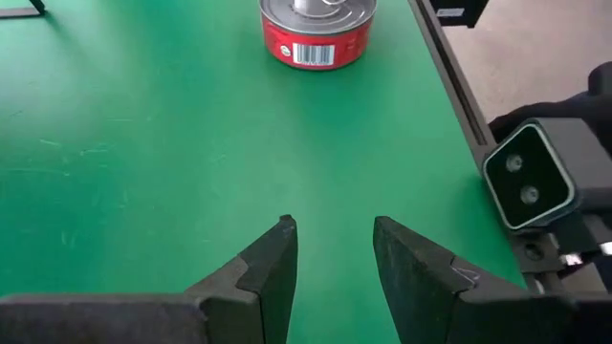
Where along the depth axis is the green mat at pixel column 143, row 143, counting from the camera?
Approx. 193mm.

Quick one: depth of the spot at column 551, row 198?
Approx. 135mm.

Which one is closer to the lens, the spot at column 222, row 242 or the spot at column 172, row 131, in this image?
The spot at column 222, row 242.

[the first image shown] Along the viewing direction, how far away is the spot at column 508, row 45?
Approx. 1479mm.

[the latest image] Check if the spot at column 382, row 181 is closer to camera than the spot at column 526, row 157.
No.

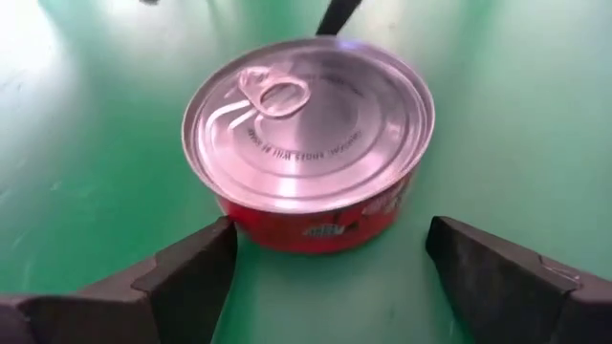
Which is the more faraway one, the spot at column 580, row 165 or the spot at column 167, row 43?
The spot at column 167, row 43.

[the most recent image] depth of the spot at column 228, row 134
Approx. 96mm.

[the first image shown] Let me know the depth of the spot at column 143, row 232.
Approx. 165mm.

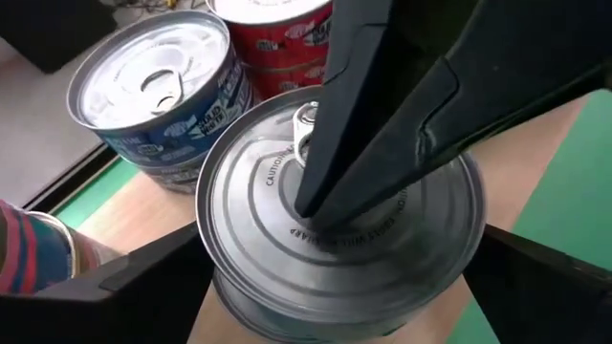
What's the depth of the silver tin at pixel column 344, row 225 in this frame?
Approx. 78mm.

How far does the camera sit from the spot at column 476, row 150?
Approx. 177mm.

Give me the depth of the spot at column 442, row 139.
Approx. 54mm.

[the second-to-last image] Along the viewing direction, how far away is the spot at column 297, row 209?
Approx. 82mm.

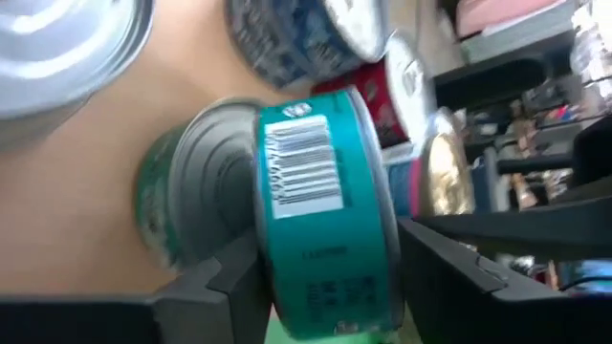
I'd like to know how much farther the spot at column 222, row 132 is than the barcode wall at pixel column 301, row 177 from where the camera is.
Approx. 46mm.

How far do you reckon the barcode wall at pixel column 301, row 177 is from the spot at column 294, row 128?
Approx. 16mm.

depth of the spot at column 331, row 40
Approx. 156mm.

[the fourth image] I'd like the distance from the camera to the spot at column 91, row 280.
Approx. 105mm.

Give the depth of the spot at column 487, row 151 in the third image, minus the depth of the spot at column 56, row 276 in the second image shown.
70mm.

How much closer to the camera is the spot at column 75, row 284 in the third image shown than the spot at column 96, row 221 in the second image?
56mm.

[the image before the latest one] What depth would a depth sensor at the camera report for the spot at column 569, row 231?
Approx. 275mm.

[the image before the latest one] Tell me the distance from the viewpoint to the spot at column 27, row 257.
Approx. 106mm.

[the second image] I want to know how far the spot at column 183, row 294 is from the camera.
Approx. 69mm.

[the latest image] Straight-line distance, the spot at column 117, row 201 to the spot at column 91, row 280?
Approx. 28mm.

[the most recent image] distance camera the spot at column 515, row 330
Approx. 51mm.

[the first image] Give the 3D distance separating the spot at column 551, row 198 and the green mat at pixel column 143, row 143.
Approx. 220mm.

